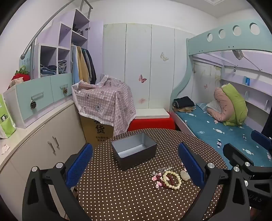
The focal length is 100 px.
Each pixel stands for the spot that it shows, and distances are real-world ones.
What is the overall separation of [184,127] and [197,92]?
89.1 cm

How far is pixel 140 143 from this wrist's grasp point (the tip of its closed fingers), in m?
0.33

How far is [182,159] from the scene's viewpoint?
0.317ft

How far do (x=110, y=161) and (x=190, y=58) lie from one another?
1849 millimetres

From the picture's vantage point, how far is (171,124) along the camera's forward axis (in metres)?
1.52

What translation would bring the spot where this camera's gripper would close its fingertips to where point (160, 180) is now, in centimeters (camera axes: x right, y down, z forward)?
(7.2, 16.7, 14.1)

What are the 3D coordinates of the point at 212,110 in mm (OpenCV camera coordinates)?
(1198, -65, 1353)

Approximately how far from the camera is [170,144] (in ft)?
1.47

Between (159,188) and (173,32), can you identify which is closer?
(159,188)

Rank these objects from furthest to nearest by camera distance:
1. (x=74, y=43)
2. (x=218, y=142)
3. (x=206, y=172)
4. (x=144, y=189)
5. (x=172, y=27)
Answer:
(x=172, y=27) > (x=74, y=43) > (x=218, y=142) > (x=144, y=189) > (x=206, y=172)

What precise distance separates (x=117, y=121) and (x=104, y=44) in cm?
127.6

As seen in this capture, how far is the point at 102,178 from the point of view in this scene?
285mm

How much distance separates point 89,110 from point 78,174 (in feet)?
3.22

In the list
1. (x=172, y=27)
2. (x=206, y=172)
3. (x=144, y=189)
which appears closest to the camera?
(x=206, y=172)

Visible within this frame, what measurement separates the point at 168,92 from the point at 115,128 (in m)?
1.18

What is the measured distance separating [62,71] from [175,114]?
1608 millimetres

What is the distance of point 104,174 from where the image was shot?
11.86 inches

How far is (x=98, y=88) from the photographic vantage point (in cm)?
113.1

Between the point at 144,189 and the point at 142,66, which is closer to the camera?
the point at 144,189

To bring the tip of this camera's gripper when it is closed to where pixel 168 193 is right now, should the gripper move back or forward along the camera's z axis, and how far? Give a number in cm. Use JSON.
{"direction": "forward", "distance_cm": 10.0}

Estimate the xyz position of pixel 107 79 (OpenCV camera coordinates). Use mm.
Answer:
(-422, -517, 1451)

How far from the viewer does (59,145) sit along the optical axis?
65.6 cm

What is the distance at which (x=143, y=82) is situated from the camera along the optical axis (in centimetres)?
162.8

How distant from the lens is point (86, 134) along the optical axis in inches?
43.79

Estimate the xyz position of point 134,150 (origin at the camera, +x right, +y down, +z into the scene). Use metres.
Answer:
(-0.007, 0.148, 0.417)

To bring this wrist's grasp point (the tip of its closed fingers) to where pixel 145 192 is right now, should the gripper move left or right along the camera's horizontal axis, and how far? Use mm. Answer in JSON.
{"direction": "right", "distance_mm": 25}

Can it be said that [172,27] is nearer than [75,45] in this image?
No
